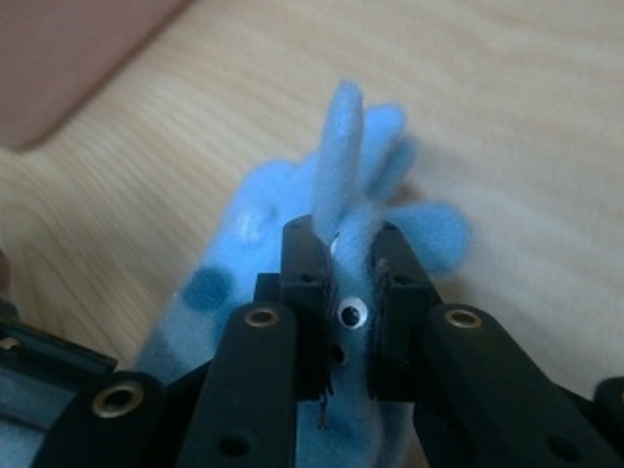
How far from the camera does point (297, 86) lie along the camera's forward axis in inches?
7.05

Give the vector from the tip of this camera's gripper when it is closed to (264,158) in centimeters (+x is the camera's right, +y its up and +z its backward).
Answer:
(-2.3, 3.6, -5.4)

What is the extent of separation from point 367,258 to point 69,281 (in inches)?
5.52

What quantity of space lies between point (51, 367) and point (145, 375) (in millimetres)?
38

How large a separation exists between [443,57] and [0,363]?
164 mm

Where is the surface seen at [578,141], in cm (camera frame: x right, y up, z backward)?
(7.9, 2.8, -12.8)

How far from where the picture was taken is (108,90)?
227mm

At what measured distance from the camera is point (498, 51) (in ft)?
0.503

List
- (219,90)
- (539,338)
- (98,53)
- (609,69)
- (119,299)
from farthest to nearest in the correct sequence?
(98,53), (219,90), (119,299), (609,69), (539,338)

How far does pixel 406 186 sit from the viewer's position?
14.0 cm

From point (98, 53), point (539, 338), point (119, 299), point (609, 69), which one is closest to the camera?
point (539, 338)

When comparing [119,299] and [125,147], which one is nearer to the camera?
[119,299]

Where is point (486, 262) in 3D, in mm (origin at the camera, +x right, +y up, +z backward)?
(49, -8, -120)

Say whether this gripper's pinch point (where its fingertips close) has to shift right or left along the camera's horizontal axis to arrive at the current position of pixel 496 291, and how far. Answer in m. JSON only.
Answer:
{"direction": "right", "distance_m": 0.045}

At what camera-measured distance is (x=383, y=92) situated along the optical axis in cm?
16.2

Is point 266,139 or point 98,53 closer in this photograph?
point 266,139

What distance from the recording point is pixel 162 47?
0.229 meters

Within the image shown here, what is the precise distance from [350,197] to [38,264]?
0.517 feet

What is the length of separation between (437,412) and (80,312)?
0.479ft

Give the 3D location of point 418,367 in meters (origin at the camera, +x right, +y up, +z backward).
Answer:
(0.017, -0.022, -0.070)

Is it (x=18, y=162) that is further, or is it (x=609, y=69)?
(x=18, y=162)

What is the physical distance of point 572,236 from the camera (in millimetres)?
116

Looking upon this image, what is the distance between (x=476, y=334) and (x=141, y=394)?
0.050 meters

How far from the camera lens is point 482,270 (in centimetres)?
11.9

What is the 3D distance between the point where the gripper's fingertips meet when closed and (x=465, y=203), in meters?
0.048

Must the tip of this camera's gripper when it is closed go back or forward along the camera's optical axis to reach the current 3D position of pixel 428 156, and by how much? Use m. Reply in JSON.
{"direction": "forward", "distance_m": 0.030}

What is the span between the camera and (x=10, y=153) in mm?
232
